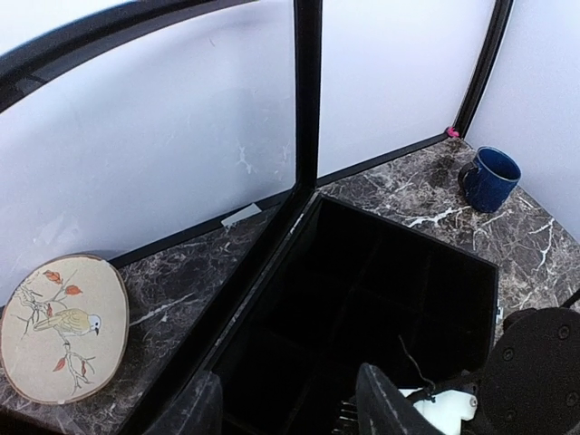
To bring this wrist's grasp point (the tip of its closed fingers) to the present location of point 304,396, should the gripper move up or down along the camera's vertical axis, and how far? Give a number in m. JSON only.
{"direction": "down", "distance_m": 0.105}

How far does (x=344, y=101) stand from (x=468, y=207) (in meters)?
0.284

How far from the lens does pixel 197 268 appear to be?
382mm

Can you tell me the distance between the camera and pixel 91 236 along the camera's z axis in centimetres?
35.8

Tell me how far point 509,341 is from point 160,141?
0.357 m

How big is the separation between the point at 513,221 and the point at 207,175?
0.531 meters

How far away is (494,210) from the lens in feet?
1.522

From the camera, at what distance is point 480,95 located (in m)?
0.600

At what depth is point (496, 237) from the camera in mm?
435

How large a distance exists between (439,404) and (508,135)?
691 mm

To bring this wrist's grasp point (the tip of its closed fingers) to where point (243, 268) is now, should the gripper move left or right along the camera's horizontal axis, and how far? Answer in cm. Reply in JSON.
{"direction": "left", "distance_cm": 3.9}

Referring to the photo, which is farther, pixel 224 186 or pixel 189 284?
pixel 224 186

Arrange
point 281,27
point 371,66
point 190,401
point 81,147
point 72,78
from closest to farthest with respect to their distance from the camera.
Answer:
point 190,401 < point 72,78 < point 81,147 < point 281,27 < point 371,66

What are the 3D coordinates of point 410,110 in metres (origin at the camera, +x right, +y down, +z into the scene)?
(0.246, -0.209, 0.540)

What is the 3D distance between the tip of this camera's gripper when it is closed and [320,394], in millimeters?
190

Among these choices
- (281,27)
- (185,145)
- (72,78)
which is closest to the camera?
(72,78)

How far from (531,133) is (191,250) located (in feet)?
2.398

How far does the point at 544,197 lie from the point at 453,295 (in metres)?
0.478

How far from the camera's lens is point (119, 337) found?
292mm

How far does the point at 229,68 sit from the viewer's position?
311 mm

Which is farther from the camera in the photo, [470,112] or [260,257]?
[470,112]

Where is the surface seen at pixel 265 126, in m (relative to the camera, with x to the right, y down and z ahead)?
(-0.023, -0.121, 0.396)

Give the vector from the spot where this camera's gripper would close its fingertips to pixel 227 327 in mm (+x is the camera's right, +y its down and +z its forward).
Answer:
(-50, 42, 167)

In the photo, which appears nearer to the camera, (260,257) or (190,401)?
(190,401)

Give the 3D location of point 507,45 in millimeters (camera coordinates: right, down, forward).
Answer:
(500, -385, 491)

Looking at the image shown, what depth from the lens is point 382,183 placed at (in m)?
0.508

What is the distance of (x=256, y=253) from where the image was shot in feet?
0.999
